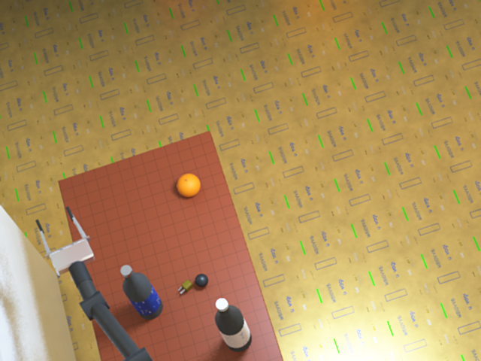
farther of the spot at (x=83, y=144) and the ball at (x=201, y=280): the spot at (x=83, y=144)
the bottle at (x=141, y=293) distance to camera: 3.17 m
the spot at (x=161, y=325) distance from the bottle at (x=141, y=293): 0.20 m
distance from the spot at (x=148, y=307) to the ball at (x=201, y=280): 0.18 m
